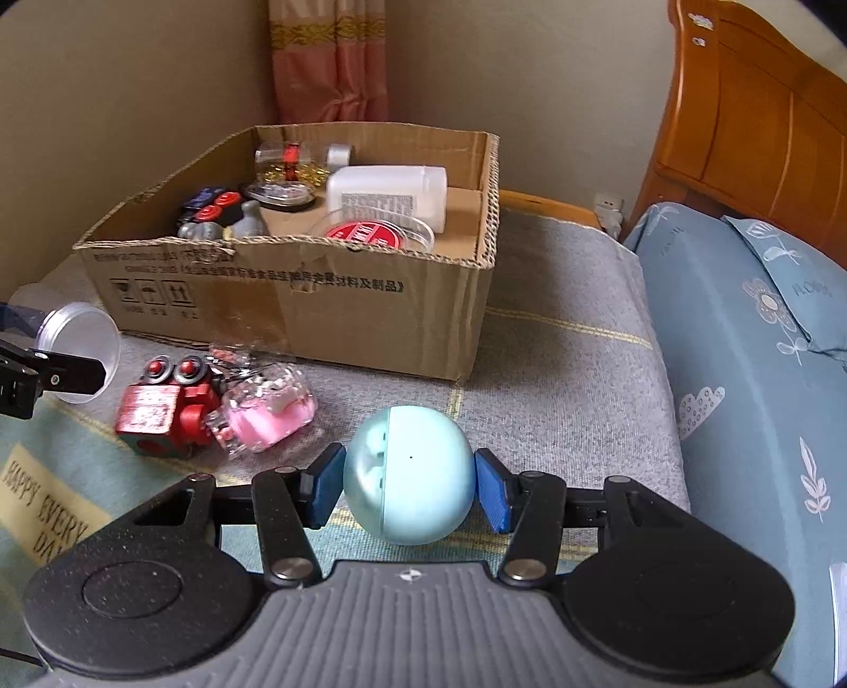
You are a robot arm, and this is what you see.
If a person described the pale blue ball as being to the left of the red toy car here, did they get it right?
no
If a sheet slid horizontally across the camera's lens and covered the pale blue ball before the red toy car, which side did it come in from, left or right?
right
